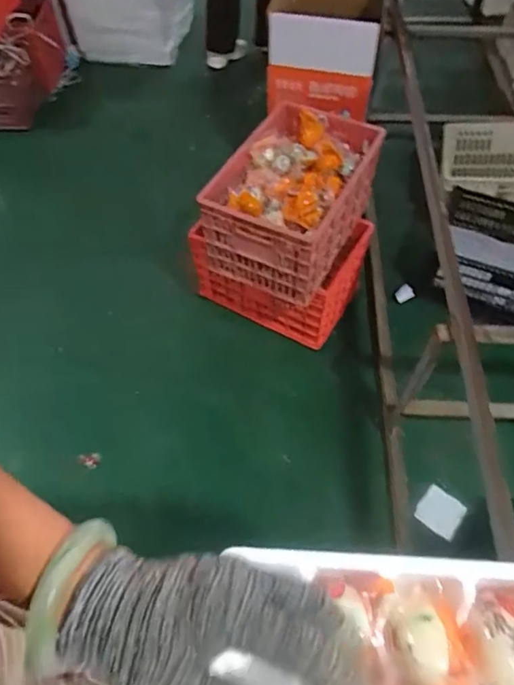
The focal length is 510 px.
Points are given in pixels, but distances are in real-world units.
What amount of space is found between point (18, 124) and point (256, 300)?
4.893 feet

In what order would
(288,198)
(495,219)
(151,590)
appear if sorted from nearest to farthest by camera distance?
(151,590), (288,198), (495,219)

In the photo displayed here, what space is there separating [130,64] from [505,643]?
2.787 meters

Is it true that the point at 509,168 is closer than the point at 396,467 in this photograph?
No

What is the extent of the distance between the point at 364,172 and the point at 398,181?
2.257 feet

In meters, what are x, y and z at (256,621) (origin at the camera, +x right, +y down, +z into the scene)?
(0.000, 0.128, 0.240)

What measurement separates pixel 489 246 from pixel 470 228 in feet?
0.326

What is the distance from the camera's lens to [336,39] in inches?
55.96

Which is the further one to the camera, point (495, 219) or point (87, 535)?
point (495, 219)

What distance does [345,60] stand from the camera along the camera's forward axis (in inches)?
58.57

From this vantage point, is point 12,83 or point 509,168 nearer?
point 509,168

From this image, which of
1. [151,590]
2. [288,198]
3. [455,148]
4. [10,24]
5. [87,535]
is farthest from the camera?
[10,24]

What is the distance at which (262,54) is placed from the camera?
2.363 meters

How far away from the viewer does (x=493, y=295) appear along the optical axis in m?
1.582

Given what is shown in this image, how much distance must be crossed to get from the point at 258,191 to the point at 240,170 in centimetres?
9.2

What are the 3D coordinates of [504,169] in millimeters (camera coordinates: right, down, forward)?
(951, -664, 1934)

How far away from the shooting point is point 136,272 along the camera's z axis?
2.278 m

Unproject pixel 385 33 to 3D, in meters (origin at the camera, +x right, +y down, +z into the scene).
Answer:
(0.454, -1.086, 1.761)

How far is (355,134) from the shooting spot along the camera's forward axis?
4.659 feet

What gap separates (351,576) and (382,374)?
1.145 metres

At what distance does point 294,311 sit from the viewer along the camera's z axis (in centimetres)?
151.1

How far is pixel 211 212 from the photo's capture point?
1.205 meters

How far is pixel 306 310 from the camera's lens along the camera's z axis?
1.486 meters
